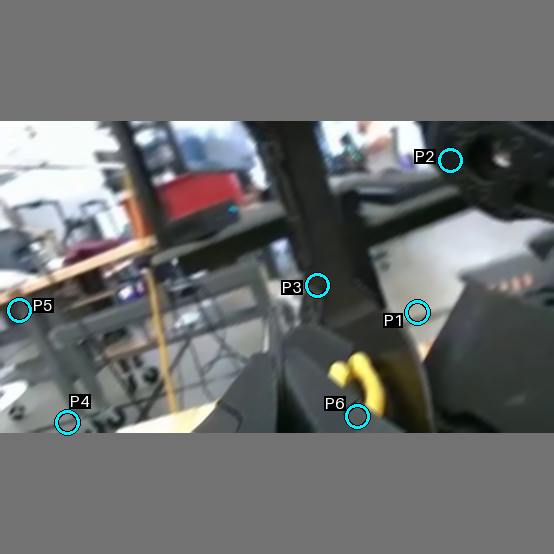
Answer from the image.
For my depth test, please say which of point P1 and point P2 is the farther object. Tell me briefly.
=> Farther: point P1
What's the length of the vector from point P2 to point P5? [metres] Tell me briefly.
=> 2.53 m or so.
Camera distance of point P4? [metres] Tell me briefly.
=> Depth: 2.72 m.
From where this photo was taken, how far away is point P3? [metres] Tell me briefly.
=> About 0.41 m from the camera.
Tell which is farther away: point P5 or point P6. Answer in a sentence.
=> I think point P5.
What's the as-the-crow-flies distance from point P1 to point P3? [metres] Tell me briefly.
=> Around 2.27 m, point to point.
